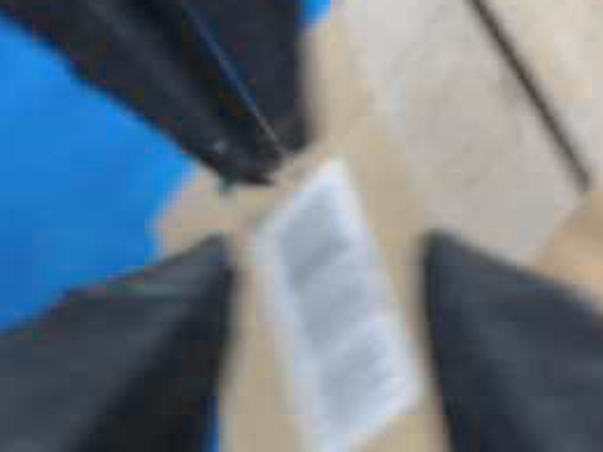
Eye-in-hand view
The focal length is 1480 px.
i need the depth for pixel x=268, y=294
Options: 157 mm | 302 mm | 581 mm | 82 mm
302 mm
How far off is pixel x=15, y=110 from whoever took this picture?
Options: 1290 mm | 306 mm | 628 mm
628 mm
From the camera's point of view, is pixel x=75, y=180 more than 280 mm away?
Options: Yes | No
Yes
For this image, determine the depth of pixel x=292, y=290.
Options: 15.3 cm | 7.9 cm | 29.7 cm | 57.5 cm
29.7 cm
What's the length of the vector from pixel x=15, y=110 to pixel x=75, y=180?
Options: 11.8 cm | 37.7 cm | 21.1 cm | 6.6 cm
6.6 cm
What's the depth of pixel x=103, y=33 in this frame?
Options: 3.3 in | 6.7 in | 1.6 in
6.7 in
